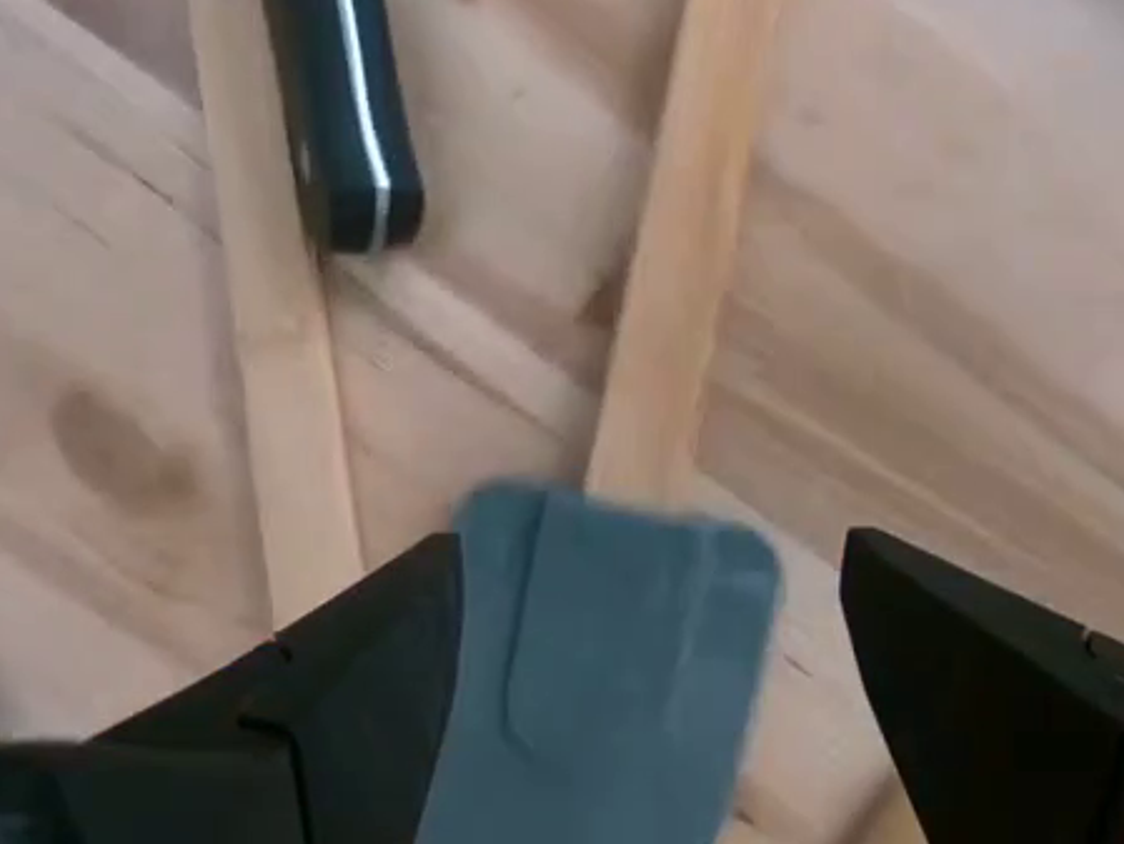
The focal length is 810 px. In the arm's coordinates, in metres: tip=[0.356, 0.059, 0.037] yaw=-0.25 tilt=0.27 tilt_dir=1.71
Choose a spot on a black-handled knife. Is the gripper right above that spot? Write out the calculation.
Black-handled knife: at (344, 121)
Going straight down, the gripper lands at: (671, 489)
Error right in the image ≈ -0.055 m
Error up in the image ≈ 0.065 m
Image right, in the arm's axes = (cos(yaw), sin(yaw)) = (cos(-0.25), sin(-0.25)) = (0.969, -0.247)
Image up, in the arm's axes = (-sin(yaw), cos(yaw)) = (0.247, 0.969)
Move = error right · image right + error up · image up = -0.055 · (0.969, -0.247) + 0.065 · (0.247, 0.969) = (-0.037, 0.077) m
Target = tip + move = (0.356, 0.059) + (-0.037, 0.077) = (0.319, 0.136) m
Length of the move = √((-0.037)² + 0.077²) = 0.085 m
Lined up (within 0.02 m)? 0.085 ≥ 0.02, so no
